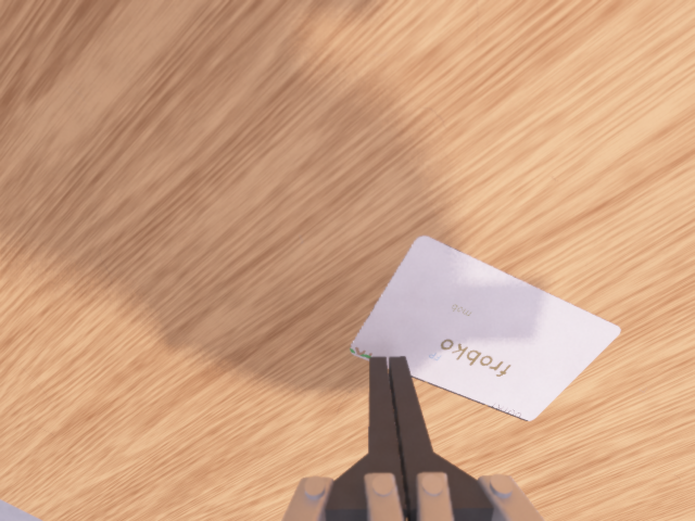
**Question:** Does point (455, 353) sit beyond the 90mm mark from the camera? (yes/no)
**Answer:** Yes.

**Question:** what depth is the card at pixel (480, 331) at
Give it in millimetres. Tell me briefly.
**Answer:** 132mm, roughly.

**Question:** For this image, is point (509, 471) less than 70mm away from the camera? (yes/no)
**Answer:** No.

**Question:** Along the viewing direction, how far away is point (348, 329), in millimetres? Tell me briefly.
**Answer:** Close to 133mm.

**Question:** From the camera, how far is point (626, 132), in millimetres? Tell me briefly.
**Answer:** I'd say 103mm.

**Question:** Could you estimate how far point (185, 94) is from the camera, in millimetres? Tell me briefly.
**Answer:** Somewhere near 99mm.

**Question:** Taking 70mm as the threshold, is point (575, 493) beyond it from the camera? (yes/no)
**Answer:** Yes.

